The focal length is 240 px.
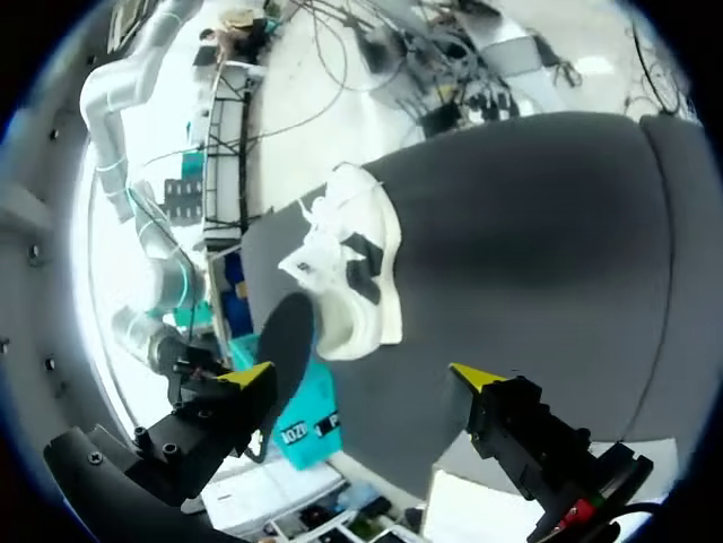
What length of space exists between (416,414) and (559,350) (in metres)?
0.261

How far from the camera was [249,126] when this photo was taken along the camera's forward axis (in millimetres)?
2749

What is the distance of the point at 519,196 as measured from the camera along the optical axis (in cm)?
20.8

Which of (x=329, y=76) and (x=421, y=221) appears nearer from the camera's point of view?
(x=421, y=221)

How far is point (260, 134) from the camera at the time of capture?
2462mm

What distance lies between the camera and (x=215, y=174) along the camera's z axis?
8.439 ft

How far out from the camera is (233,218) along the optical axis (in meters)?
2.814

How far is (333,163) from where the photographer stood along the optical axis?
155.3cm

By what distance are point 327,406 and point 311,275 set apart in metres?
0.403

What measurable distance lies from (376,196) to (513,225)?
0.185m

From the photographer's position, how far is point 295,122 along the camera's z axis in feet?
6.160

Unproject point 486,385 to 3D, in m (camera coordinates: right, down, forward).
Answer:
(0.045, 0.039, 0.072)

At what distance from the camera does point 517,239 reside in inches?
8.60

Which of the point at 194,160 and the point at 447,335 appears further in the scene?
the point at 194,160

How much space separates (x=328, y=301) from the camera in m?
0.347

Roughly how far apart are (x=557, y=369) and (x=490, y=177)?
0.236 meters

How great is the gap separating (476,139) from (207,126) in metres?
3.352

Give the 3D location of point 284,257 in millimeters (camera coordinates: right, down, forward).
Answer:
(-213, -55, 625)

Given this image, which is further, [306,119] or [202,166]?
[202,166]

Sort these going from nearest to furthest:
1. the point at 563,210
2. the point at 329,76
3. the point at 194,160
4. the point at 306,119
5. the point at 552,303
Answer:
1. the point at 563,210
2. the point at 552,303
3. the point at 329,76
4. the point at 306,119
5. the point at 194,160

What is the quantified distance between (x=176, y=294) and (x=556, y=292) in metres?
0.556

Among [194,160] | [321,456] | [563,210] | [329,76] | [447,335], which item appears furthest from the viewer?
[194,160]

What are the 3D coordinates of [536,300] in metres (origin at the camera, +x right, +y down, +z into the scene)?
(0.191, 0.025, 0.211)
